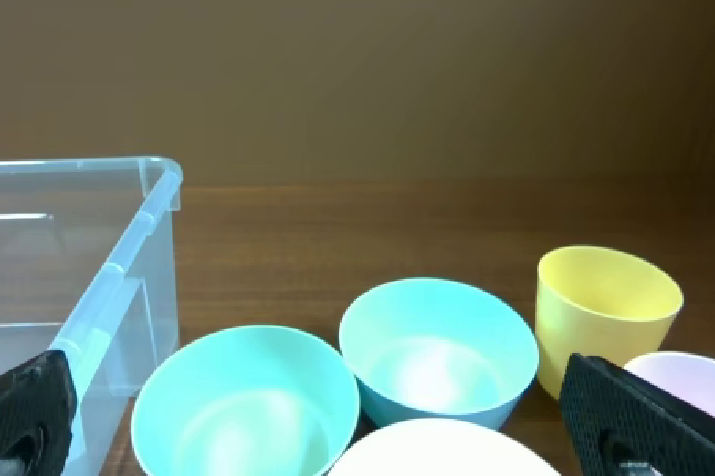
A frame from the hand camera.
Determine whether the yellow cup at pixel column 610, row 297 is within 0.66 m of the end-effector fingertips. yes
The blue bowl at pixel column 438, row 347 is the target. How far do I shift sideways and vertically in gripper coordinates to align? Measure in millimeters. Aligning the claw with the blue bowl at pixel column 438, row 347 in gripper coordinates takes 76 mm to the right and 183 mm down.
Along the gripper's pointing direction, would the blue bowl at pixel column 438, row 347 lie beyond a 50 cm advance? no
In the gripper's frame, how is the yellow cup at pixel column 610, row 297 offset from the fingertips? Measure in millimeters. The gripper should go 184 mm to the right, 134 mm down and 208 mm forward.
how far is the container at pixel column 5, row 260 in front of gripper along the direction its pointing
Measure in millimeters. Estimated 238 mm.
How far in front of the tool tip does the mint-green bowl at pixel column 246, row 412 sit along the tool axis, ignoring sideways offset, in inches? Around 6.2 in to go.
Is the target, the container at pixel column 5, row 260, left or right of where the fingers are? Left, that's it.
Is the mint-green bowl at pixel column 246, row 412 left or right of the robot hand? Left, I think.
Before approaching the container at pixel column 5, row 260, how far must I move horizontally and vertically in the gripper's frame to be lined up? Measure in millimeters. Aligning the claw with the container at pixel column 5, row 260 in the gripper's own frame takes 236 mm to the left and 127 mm down.
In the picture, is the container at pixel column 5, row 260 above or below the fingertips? The container at pixel column 5, row 260 appears above the fingertips in the picture.
